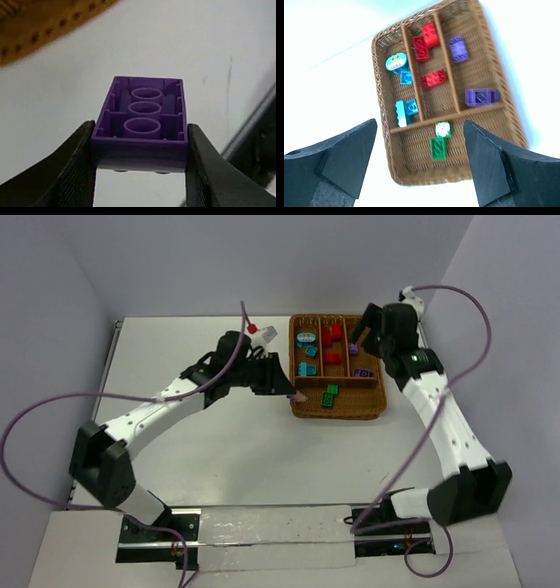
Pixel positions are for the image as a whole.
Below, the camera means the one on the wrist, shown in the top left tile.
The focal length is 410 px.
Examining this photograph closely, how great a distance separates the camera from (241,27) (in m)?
0.507

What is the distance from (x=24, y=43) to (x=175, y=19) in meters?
0.208

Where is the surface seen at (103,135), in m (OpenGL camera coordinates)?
(-0.012, -0.011, -0.143)

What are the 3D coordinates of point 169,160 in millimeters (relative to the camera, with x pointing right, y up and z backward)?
(10, -18, -133)

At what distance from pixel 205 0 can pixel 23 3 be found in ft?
0.738

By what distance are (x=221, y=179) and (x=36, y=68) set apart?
273 mm

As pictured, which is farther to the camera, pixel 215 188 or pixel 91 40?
pixel 91 40

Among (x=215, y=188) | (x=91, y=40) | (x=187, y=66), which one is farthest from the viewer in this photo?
(x=187, y=66)

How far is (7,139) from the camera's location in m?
0.332

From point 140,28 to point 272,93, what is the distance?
24.3 centimetres

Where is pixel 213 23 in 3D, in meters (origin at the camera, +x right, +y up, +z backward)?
(0.089, 0.095, -0.474)

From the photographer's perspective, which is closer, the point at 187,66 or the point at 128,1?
the point at 128,1

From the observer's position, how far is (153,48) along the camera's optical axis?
1.376ft

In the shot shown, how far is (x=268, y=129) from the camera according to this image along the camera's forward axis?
53.3 centimetres

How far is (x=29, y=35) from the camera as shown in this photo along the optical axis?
0.885 feet

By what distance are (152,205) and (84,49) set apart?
181 mm

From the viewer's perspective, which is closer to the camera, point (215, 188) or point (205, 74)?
point (215, 188)

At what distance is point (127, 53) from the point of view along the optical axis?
0.398 meters

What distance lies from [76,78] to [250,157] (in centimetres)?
26.6

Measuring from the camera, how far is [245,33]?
514mm

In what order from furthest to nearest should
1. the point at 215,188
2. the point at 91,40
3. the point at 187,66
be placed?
the point at 187,66
the point at 91,40
the point at 215,188

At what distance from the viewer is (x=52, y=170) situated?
100 mm

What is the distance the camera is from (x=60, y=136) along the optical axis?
36.1 centimetres
